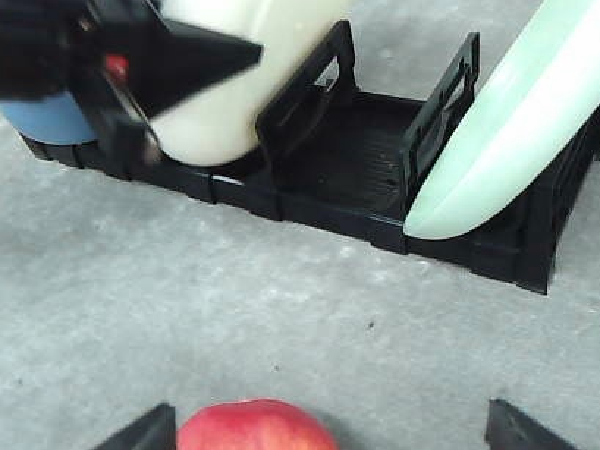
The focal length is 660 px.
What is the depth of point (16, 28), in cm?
26.2
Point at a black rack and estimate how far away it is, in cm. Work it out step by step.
Pixel: (344, 157)
Edge pixels: (295, 220), (347, 23)
Size in pixels = √((347 − 295)² + (220 − 23)²) = 204 px
Actual size ≈ 12.9 cm
Depth = focal length × actual size / size in pixels = 660 × 12.9 / 204 = 41.7 cm
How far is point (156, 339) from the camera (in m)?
0.380
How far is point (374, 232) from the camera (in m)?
0.383
